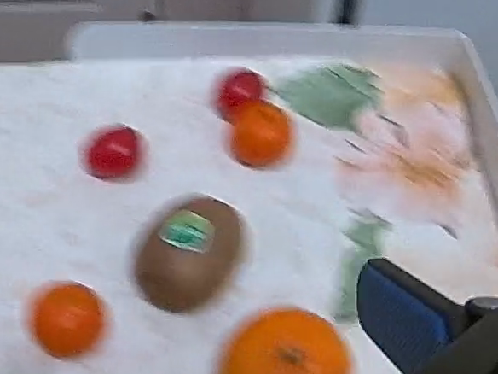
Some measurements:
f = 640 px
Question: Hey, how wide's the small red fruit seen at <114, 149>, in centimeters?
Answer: It's about 3.3 centimeters across.

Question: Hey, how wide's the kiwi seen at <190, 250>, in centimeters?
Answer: It's about 4.6 centimeters across.

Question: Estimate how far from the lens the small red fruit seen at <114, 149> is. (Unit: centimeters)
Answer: It's about 36.2 centimeters away.

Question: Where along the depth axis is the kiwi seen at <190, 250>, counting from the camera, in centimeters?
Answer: The camera is 29.3 centimeters from the kiwi seen at <190, 250>.

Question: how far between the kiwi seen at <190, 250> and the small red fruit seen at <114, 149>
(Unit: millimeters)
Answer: Roughly 91 millimeters in a straight line.

